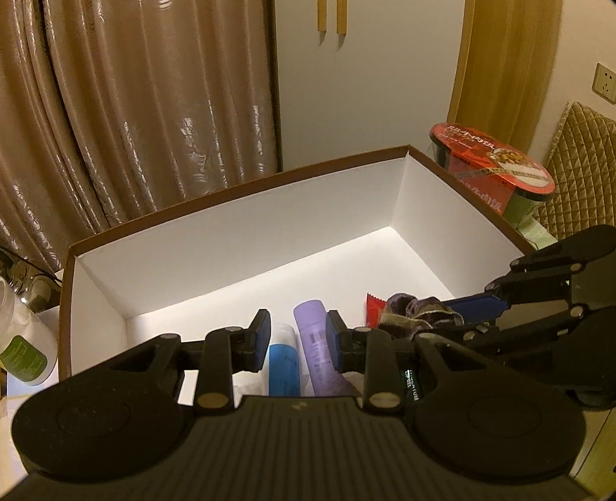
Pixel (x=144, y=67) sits 31.0 inches from the camera.
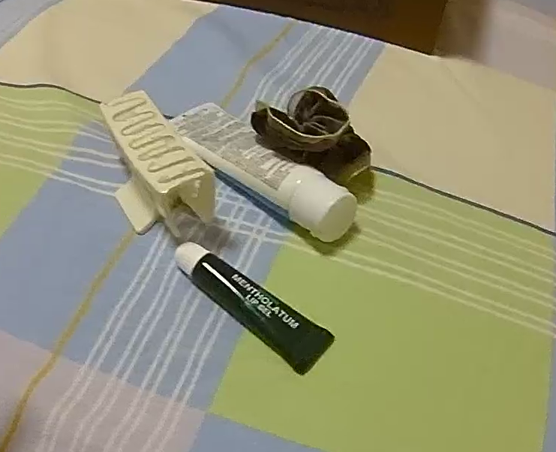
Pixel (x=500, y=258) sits 11.4 inches from the camera.
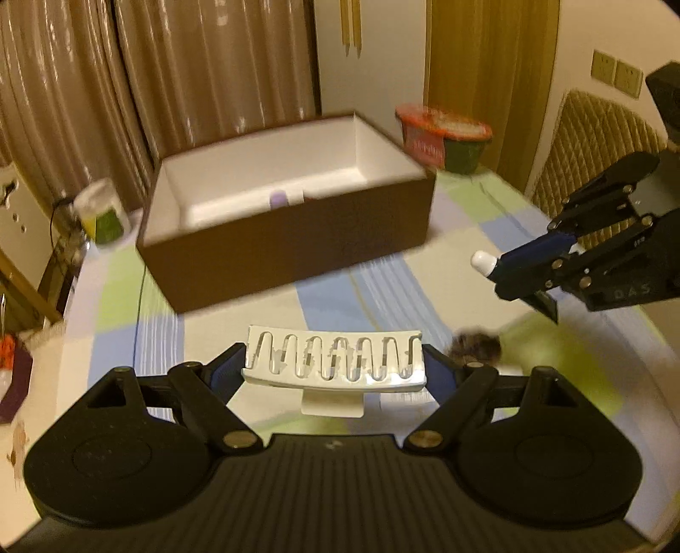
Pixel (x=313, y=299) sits 14.7 inches from the camera.
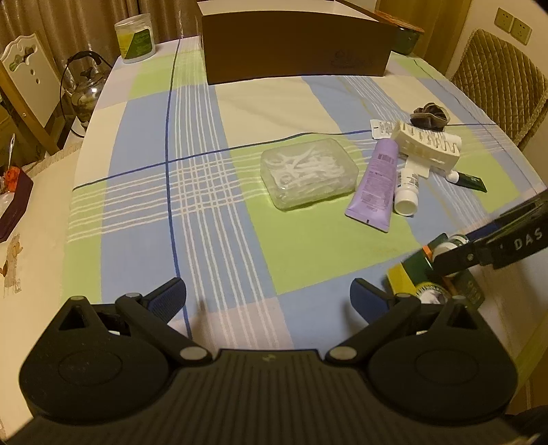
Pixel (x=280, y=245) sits 8.5 inches from the camera.
